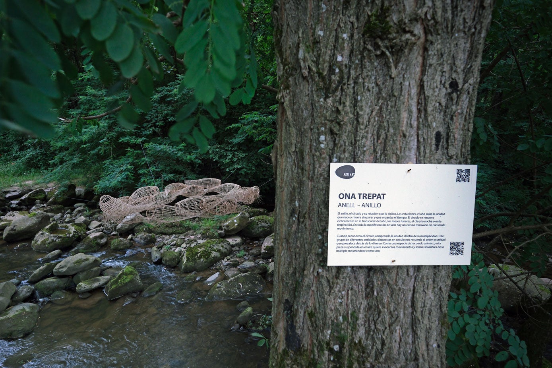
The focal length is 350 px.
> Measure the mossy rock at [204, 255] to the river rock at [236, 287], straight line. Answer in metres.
0.85 m
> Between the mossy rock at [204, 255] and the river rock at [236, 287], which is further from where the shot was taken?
the mossy rock
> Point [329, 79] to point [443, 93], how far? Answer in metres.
0.46 m
